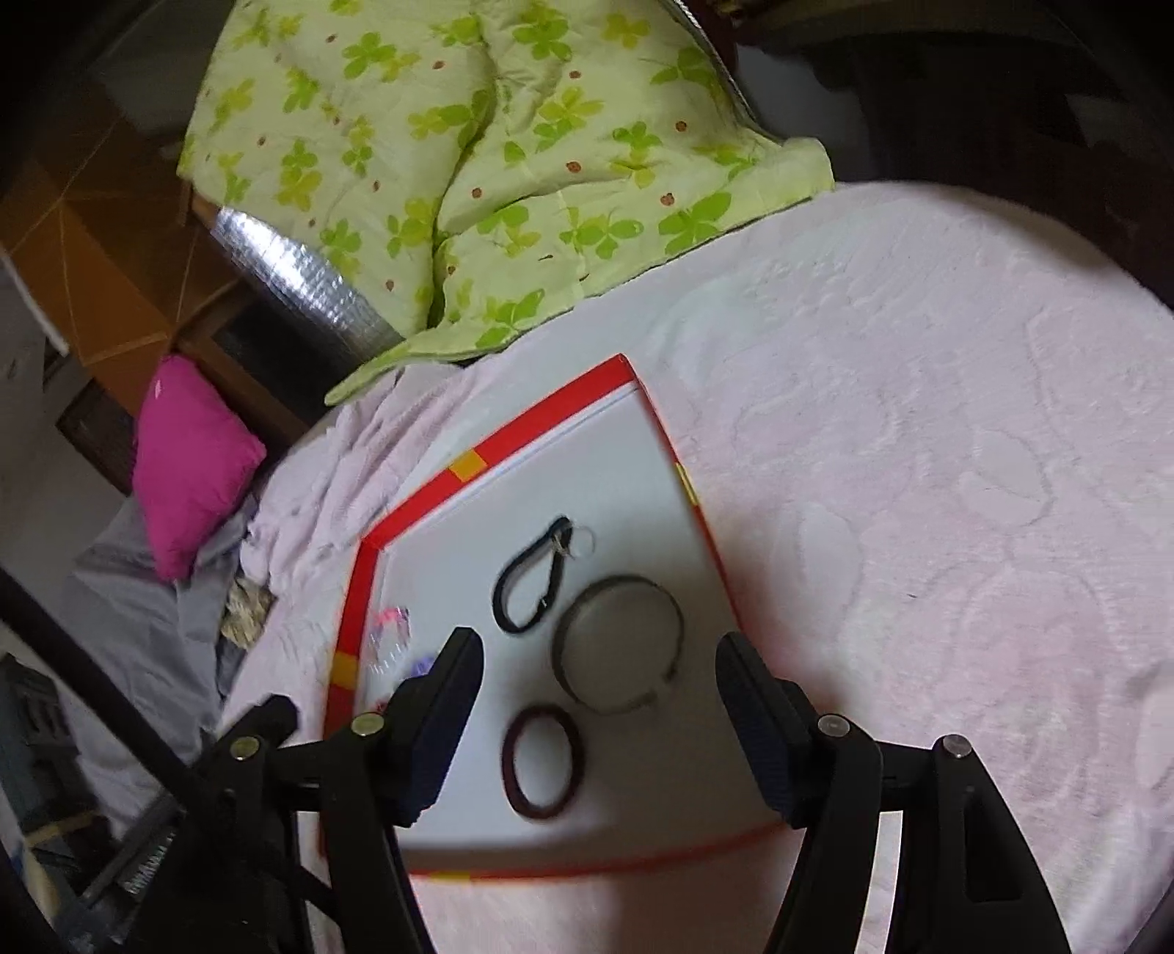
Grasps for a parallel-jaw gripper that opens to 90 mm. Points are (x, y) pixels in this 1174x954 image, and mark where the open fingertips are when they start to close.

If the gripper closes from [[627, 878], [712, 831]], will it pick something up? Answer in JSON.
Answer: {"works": false, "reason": "too_narrow"}

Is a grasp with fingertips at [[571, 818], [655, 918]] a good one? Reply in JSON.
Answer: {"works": true}

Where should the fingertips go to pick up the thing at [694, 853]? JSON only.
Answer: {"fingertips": [[564, 841], [573, 903]]}

